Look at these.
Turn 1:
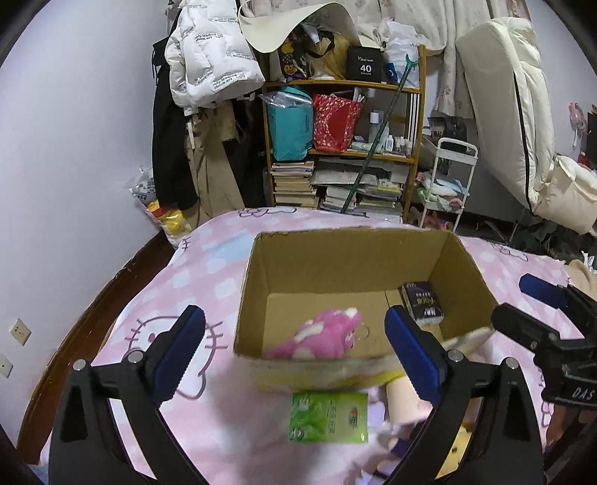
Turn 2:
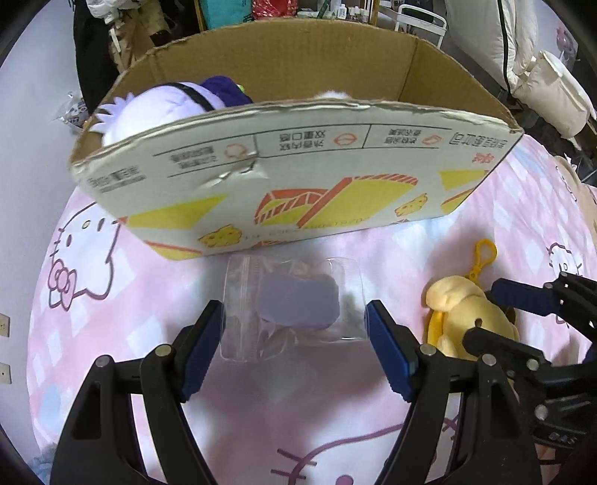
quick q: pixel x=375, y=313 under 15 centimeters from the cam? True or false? true
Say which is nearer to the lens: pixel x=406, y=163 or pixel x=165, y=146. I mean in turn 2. pixel x=165, y=146
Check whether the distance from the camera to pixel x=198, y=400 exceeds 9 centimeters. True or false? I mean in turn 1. true
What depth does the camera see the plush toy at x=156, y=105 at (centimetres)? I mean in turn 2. 8 centimeters
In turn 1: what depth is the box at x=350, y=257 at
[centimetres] 27 centimeters
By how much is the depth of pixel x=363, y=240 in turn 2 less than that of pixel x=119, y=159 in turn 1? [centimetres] 59 centimeters
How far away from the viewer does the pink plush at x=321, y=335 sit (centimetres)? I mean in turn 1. 20 centimeters
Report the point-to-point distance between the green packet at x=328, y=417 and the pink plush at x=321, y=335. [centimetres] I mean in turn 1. 8 centimeters
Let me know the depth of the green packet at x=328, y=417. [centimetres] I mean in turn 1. 17 centimeters
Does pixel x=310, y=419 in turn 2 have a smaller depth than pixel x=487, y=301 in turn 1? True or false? true
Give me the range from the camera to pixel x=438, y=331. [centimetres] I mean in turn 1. 25 centimeters
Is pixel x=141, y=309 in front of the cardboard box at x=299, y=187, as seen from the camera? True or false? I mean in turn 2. false
